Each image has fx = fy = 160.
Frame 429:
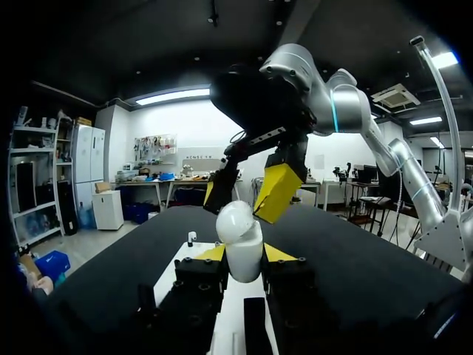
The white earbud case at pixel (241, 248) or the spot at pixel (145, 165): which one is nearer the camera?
The white earbud case at pixel (241, 248)

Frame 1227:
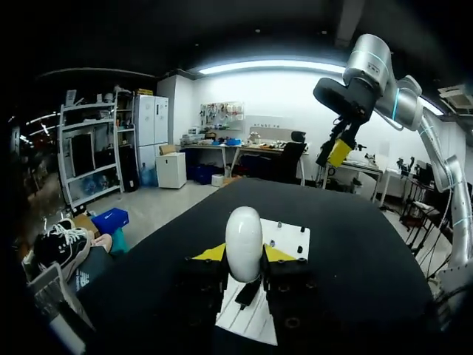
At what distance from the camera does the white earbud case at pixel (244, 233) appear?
9 cm

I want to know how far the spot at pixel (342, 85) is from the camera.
19 cm

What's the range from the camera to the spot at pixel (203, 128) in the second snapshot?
349 cm

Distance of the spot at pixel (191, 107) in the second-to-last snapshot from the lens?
293 cm

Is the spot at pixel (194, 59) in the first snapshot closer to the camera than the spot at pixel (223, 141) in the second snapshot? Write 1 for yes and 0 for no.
1

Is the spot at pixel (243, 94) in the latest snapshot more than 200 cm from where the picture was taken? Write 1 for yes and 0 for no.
1

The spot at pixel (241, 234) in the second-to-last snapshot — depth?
10 cm

